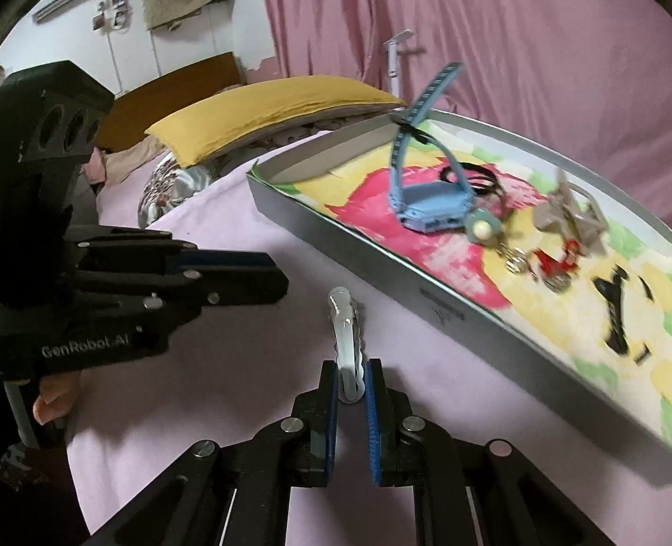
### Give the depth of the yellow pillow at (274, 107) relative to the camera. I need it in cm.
Seen from the camera, the yellow pillow at (274, 107) lies at a depth of 53.4 cm.

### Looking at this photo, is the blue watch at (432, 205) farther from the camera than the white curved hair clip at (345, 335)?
yes

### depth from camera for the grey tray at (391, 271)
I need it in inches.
The camera sees the grey tray at (391, 271) at a depth of 5.1 in.

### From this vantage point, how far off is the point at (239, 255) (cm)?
The range from the camera to the point at (239, 255) is 14.0 cm.

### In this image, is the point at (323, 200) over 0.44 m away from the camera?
no

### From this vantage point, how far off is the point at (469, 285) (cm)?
The depth of the point at (469, 285) is 14.0 cm.

